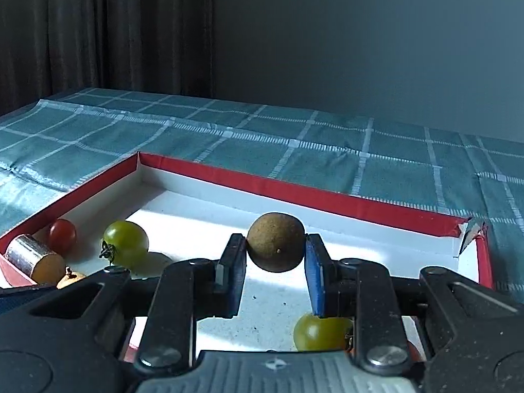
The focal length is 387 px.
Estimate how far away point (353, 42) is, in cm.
109.9
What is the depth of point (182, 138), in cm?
49.2
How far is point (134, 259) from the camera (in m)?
0.250
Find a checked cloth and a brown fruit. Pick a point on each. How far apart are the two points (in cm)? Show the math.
Checked cloth: at (382, 158), depth ≈ 45.8 cm
Brown fruit: at (276, 242), depth ≈ 13.1 cm
Offset in the image plane ≈ 13.3 cm
Depth offset = 45.8 − 13.1 = 32.7 cm
Total distance = √(offset in the image plane² + depth offset²) = √(13.3² + 32.7²) = 35.3 cm
